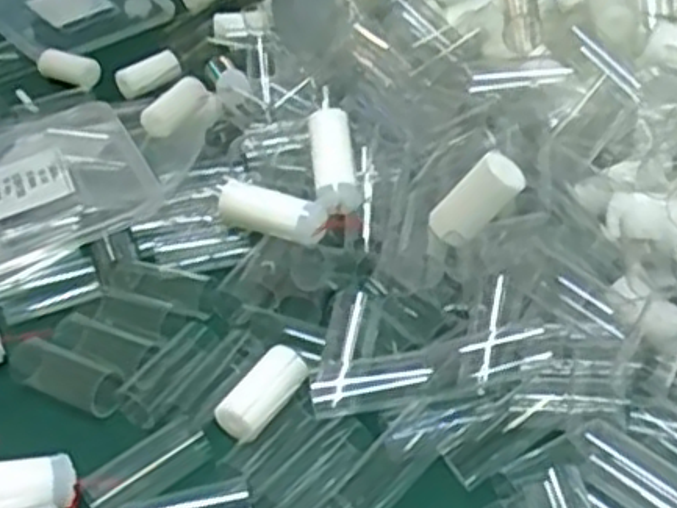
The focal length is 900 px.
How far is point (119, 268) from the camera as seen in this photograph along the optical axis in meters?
0.452

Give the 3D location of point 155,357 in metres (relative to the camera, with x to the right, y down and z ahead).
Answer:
(-0.081, 0.045, 0.399)

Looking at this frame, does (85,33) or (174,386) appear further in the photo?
(85,33)

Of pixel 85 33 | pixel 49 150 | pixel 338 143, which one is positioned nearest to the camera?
pixel 338 143

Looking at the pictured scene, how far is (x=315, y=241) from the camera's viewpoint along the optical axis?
417mm

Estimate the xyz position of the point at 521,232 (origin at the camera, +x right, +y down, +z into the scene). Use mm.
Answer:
(79, -9, 388)

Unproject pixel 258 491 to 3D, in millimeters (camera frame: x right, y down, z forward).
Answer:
(-30, 90, 342)

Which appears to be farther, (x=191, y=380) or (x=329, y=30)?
(x=329, y=30)

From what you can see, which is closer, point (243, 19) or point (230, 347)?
point (230, 347)

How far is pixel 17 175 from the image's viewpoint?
51.2cm

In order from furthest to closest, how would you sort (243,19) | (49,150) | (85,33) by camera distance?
1. (85,33)
2. (243,19)
3. (49,150)

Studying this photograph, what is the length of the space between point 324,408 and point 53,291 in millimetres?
170

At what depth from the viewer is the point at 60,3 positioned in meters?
0.787

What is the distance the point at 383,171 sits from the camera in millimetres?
454

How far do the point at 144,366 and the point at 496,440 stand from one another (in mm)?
154

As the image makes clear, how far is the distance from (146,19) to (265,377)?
17.42 inches

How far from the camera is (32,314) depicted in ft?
1.482

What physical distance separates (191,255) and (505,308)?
0.169m

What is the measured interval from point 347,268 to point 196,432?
0.364 ft

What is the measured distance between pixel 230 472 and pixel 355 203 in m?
0.144

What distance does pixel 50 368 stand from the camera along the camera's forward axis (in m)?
0.415

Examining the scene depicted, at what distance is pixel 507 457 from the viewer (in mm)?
345

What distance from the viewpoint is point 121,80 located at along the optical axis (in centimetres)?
61.6
